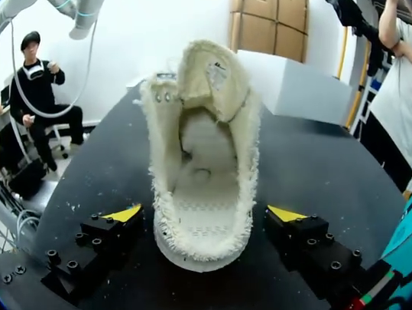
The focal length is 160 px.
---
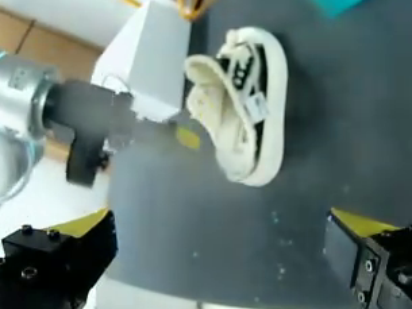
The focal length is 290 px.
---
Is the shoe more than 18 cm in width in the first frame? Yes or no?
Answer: No.
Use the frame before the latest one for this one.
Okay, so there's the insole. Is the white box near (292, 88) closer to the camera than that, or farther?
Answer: Farther.
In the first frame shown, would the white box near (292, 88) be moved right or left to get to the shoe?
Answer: Left.
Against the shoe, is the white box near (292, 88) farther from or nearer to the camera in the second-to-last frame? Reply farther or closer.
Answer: Farther.
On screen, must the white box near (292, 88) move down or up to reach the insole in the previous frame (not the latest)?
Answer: Down.
